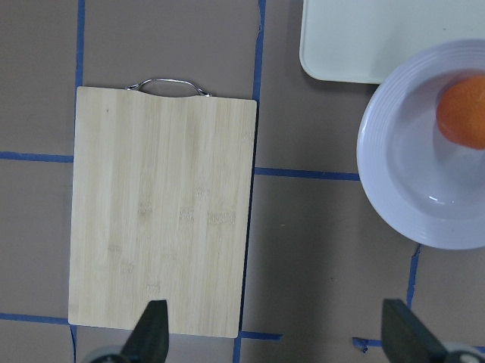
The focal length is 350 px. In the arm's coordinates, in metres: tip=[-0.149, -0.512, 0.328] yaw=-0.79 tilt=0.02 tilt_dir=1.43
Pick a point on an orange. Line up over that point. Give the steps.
Orange: pixel (460, 113)
Where the gripper would land: (256, 202)
Gap right in the image ~ 0.224 m
Gap up in the image ~ 0.113 m
Image right, in the arm's axes = (cos(yaw), sin(yaw)) = (cos(-0.79), sin(-0.79)) = (0.704, -0.710)
Image up, in the arm's axes = (-sin(yaw), cos(yaw)) = (0.710, 0.704)
Move = gap right * image right + gap up * image up = 0.224 * (0.704, -0.710) + 0.113 * (0.710, 0.704) = (0.238, -0.079) m
Goal = tip + move = (-0.149, -0.512) + (0.238, -0.079) = (0.089, -0.591) m
Distance to move = sqrt(0.238**2 + (-0.079)**2) = 0.251 m
Lined up before moving (within 0.02 m)? 0.251 >= 0.02, so no
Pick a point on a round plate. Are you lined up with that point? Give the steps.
Round plate: pixel (423, 181)
Where the gripper would land: (256, 202)
Gap right in the image ~ 0.218 m
Gap up in the image ~ 0.031 m
Image right, in the arm's axes = (cos(yaw), sin(yaw)) = (cos(-0.79), sin(-0.79)) = (0.704, -0.710)
Image up, in the arm's axes = (-sin(yaw), cos(yaw)) = (0.710, 0.704)
Move = gap right * image right + gap up * image up = 0.218 * (0.704, -0.710) + 0.031 * (0.710, 0.704) = (0.175, -0.133) m
Goal = tip + move = (-0.149, -0.512) + (0.175, -0.133) = (0.026, -0.645) m
Distance to move = sqrt(0.175**2 + (-0.133)**2) = 0.220 m
Lined up (within 0.02 m)? 0.220 >= 0.02, so no
